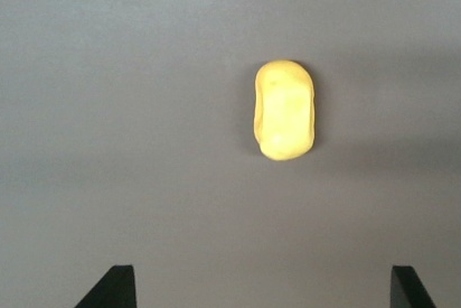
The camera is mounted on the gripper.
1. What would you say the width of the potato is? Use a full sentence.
A gripper closing on the potato needs an opening of about 5.2cm.
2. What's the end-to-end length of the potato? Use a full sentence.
Tip to tip, the potato measures about 8.7cm.
